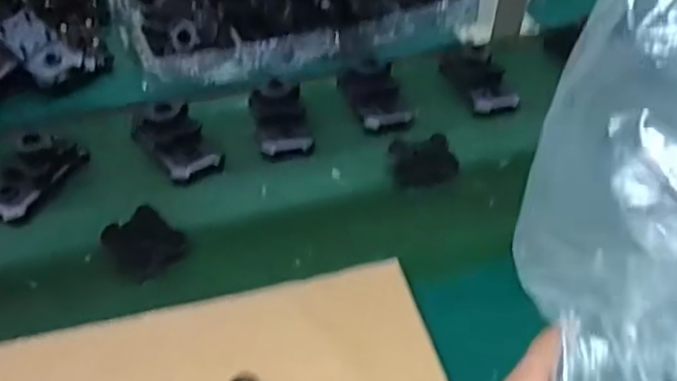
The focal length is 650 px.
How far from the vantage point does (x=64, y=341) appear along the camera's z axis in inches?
17.89

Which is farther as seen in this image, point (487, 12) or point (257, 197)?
point (487, 12)

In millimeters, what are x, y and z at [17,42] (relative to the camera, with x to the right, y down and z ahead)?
(-342, -157, 687)

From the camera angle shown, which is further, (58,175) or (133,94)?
(133,94)

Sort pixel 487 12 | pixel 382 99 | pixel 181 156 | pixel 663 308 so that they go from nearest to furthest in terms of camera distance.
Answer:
pixel 663 308
pixel 181 156
pixel 382 99
pixel 487 12

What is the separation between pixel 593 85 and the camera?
310 mm

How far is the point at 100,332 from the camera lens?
459mm

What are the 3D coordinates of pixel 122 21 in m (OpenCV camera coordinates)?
(-0.257, -0.201, 0.768)

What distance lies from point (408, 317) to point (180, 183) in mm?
254

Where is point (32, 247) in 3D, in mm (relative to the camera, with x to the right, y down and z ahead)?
(-270, 50, 571)

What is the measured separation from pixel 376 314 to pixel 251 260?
0.392ft

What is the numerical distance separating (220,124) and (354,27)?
0.688 feet

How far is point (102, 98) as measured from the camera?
28.25 inches

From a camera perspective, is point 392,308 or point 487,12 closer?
point 392,308

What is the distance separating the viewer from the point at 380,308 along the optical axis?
0.484 meters

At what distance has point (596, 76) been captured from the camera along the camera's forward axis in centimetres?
30.8

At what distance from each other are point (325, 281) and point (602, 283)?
20.1 centimetres

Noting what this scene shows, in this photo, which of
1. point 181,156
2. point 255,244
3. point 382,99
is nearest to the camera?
point 255,244

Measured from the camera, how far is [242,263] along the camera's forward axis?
1.750 feet

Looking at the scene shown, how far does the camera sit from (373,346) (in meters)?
0.464

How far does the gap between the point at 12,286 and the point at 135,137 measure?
19.7 centimetres

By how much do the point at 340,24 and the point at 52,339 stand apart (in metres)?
0.451

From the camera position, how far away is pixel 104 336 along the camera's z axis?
457mm
